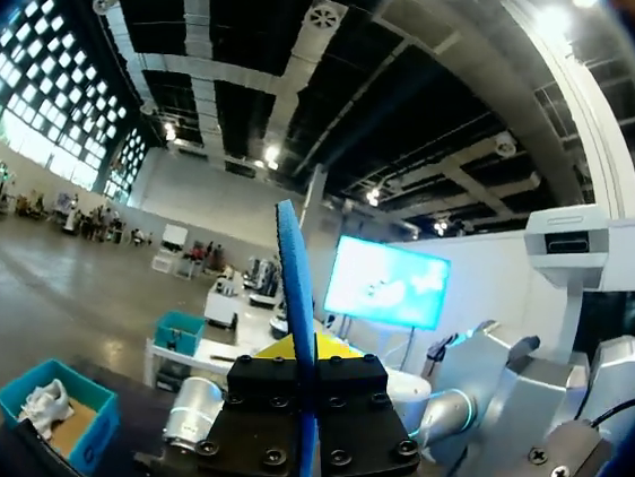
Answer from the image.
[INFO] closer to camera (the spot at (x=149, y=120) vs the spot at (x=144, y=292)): the spot at (x=144, y=292)
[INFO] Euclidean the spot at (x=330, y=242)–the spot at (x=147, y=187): 729cm
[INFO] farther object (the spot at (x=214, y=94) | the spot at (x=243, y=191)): the spot at (x=243, y=191)
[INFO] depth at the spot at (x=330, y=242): 846cm
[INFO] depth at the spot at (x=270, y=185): 844cm
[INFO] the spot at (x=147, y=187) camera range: 724cm
